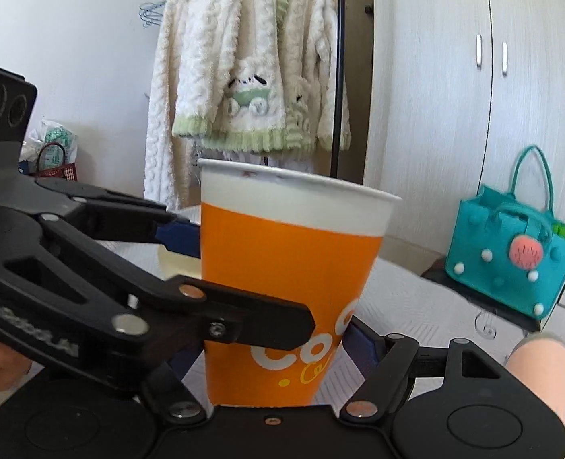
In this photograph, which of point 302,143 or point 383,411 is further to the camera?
point 302,143

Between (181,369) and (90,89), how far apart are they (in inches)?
54.63

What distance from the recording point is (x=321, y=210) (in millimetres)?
88

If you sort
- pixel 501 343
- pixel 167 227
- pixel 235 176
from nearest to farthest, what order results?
pixel 235 176
pixel 167 227
pixel 501 343

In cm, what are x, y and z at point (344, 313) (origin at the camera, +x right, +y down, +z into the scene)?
(2.4, 3.2, 11.0)

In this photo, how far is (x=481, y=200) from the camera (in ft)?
1.887

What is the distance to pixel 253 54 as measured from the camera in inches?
24.21

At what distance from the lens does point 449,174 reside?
69.7 cm

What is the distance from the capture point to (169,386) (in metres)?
0.061

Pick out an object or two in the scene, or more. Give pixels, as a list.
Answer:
- peach bottle (542,372)

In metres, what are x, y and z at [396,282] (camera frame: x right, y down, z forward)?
(0.124, 0.055, 0.303)

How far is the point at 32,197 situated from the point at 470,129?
82.9 cm

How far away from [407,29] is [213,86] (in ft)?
1.797

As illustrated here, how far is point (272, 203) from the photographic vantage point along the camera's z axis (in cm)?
8.8

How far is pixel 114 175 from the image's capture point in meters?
1.219

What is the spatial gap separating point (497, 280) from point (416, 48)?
618 millimetres

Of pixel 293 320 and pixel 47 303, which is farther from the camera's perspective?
pixel 293 320

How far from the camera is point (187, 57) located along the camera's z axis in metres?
0.581
